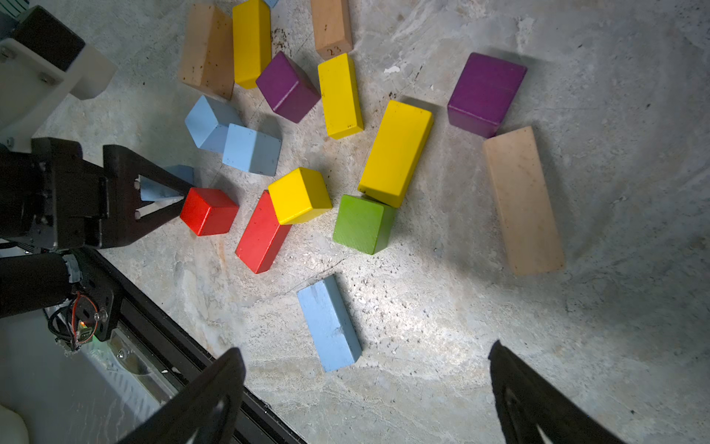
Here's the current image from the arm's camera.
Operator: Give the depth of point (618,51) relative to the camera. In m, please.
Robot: Estimated at 0.133 metres.
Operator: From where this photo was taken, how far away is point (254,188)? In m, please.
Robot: I'd say 0.226 metres.
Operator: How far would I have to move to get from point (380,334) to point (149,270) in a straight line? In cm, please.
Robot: ~27.5 centimetres
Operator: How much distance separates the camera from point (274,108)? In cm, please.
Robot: Somewhere near 18.0 centimetres.
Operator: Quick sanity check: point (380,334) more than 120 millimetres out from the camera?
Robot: yes
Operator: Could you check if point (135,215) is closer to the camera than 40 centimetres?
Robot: yes
